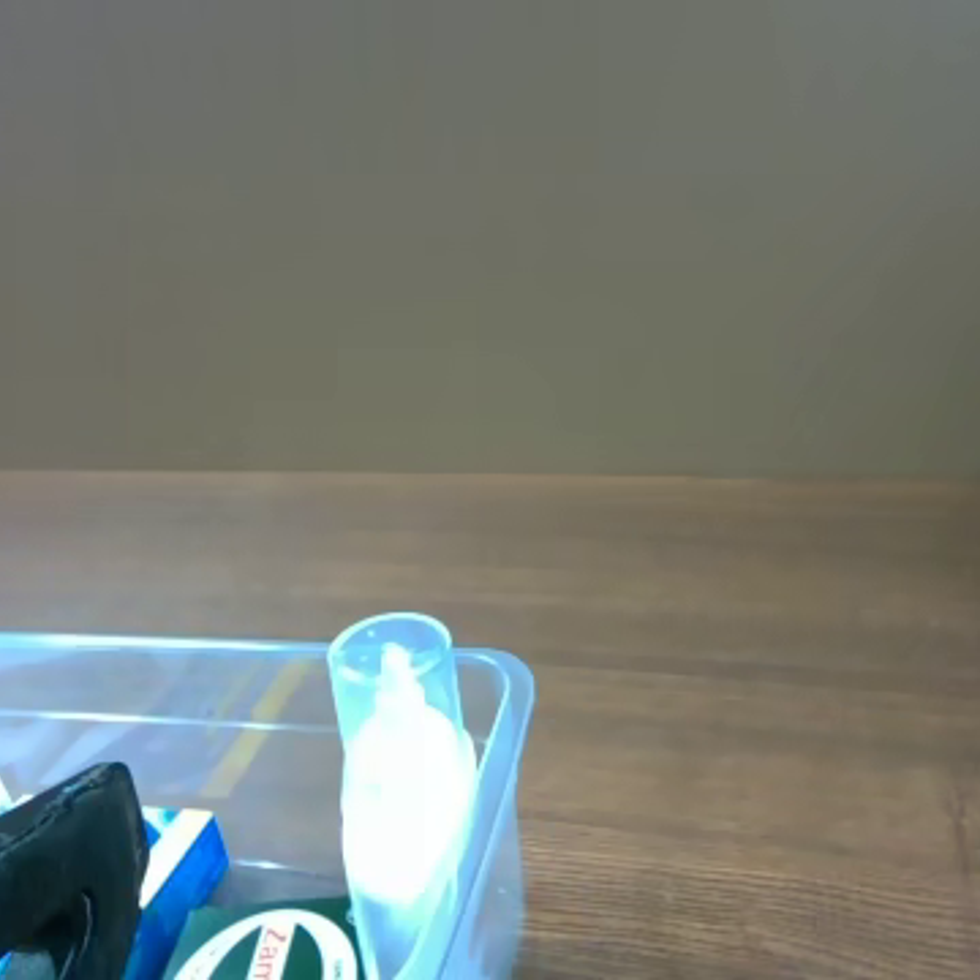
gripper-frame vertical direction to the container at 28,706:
Down.
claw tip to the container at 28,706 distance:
0.304 metres.
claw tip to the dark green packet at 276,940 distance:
0.221 metres.
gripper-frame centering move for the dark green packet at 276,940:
0.096 metres to the left; 0.164 metres down.
